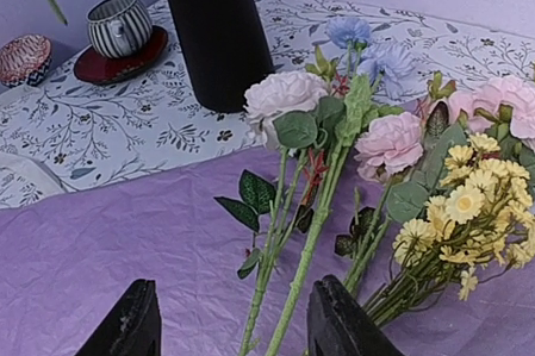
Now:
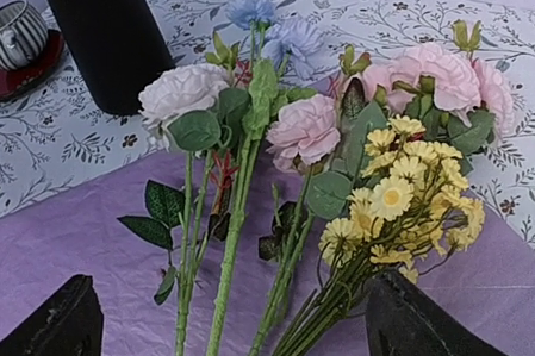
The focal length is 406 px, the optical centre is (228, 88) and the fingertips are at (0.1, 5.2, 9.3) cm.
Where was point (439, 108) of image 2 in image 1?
[513, 136]
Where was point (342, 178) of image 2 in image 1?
[420, 188]
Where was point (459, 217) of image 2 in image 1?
[520, 232]
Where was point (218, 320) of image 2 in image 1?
[291, 301]
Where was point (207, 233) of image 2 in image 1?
[293, 223]
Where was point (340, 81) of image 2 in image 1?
[427, 103]
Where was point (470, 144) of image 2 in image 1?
out of view
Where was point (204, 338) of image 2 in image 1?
[272, 320]
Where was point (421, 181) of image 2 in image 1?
[491, 194]
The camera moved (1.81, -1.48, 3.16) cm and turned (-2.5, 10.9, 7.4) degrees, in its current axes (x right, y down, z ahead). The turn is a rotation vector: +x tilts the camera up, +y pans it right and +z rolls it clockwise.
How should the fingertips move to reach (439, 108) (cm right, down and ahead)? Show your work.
In image 1: (513, 136)
Lens distortion: too large to triangulate
Depth by eye ~ 26.5 cm
Right of the camera ~ 15.2 cm
Down from the camera ~ 1.5 cm
Offset = (right, down, depth) - fingertips = (15.2, 1.5, 26.5) - (0.1, 5.2, 9.3) = (15.1, -3.7, 17.2) cm
Between the fingers? no
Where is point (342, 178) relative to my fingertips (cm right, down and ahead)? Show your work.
In image 1: (420, 188)
Lens distortion: too large to triangulate
Depth by eye ~ 26.2 cm
Right of the camera ~ 7.7 cm
Down from the camera ~ 6.0 cm
Offset = (right, down, depth) - fingertips = (7.7, 6.0, 26.2) - (0.1, 5.2, 9.3) = (7.6, 0.8, 16.9) cm
Between the fingers? no
